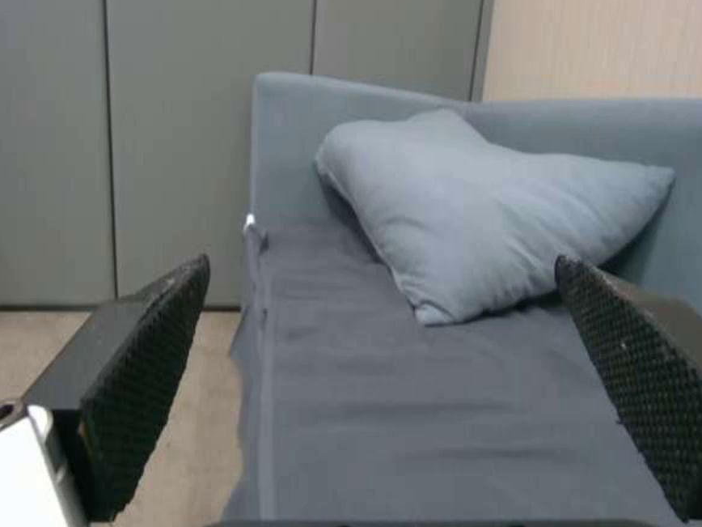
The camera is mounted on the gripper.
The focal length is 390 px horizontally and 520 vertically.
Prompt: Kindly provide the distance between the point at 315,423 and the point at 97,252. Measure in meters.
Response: 1.276 meters

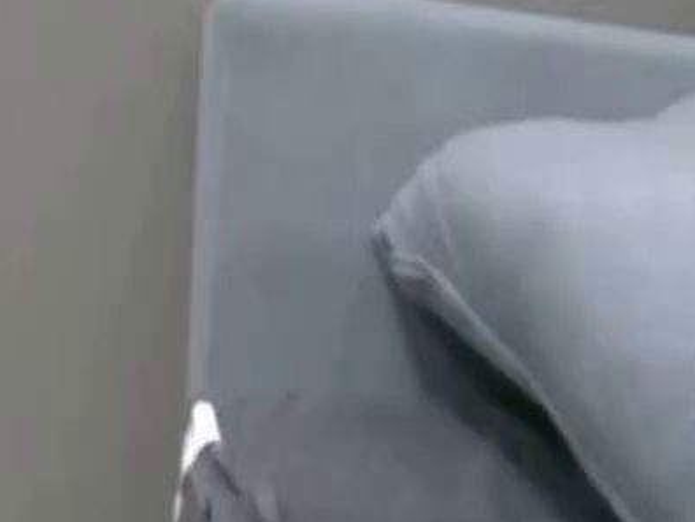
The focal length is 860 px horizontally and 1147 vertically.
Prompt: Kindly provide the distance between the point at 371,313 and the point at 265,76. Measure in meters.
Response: 0.210 meters

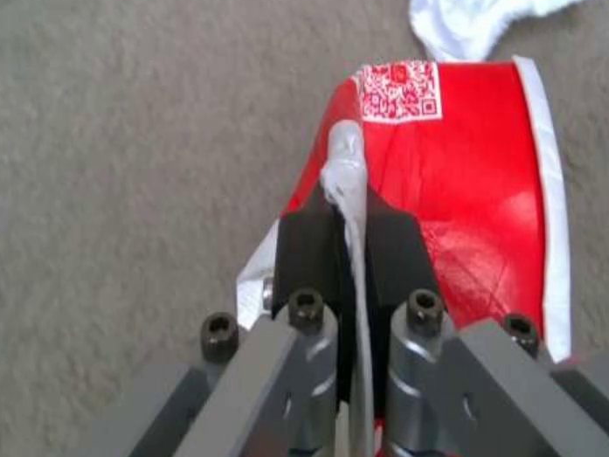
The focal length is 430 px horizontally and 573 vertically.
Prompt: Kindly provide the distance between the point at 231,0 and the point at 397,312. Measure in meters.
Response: 0.127 meters

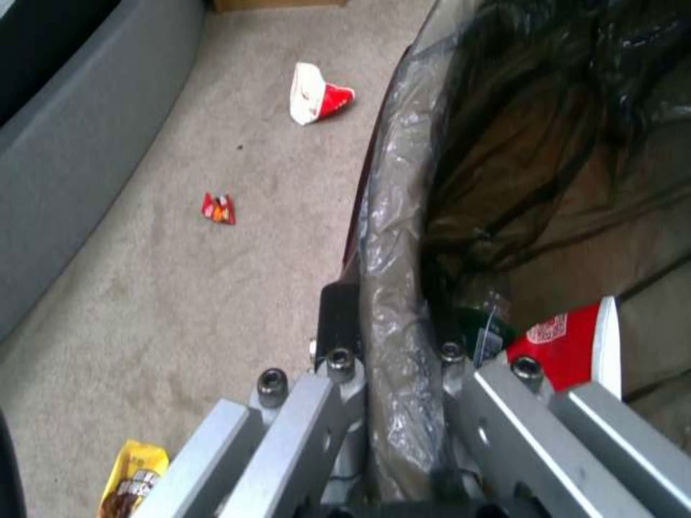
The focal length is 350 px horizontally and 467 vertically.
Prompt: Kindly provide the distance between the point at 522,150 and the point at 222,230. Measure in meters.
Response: 0.614 meters

